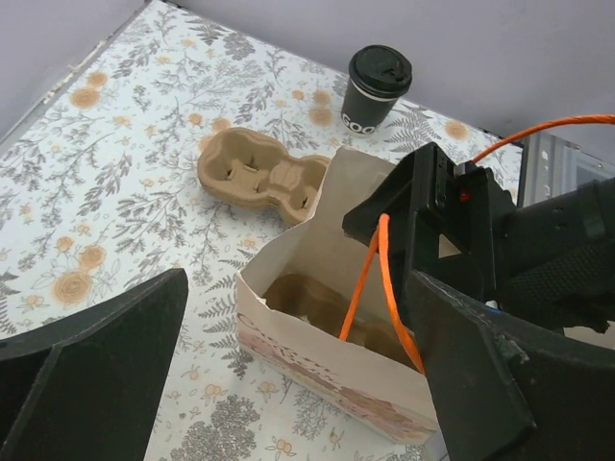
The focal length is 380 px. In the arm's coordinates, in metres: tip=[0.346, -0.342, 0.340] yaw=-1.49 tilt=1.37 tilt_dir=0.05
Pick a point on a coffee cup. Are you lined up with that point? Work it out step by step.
Coffee cup: pixel (379, 69)
Going straight down, the gripper lands at: (254, 379)
Offset right in the picture ≈ 0.135 m
Offset up in the picture ≈ 0.383 m
Picture right, in the arm's axes = (cos(yaw), sin(yaw)) = (cos(-1.49), sin(-1.49)) = (0.081, -0.997)
Picture up, in the arm's axes = (-sin(yaw), cos(yaw)) = (0.997, 0.081)
Move = offset right × picture right + offset up × picture up = 0.135 × (0.081, -0.997) + 0.383 × (0.997, 0.081) = (0.393, -0.104) m
Target = tip + move = (0.346, -0.342) + (0.393, -0.104) = (0.739, -0.446) m
Distance to move = √(0.393² + (-0.104)²) = 0.407 m
Lined up (within 0.02 m)? 0.407 ≥ 0.02, so no
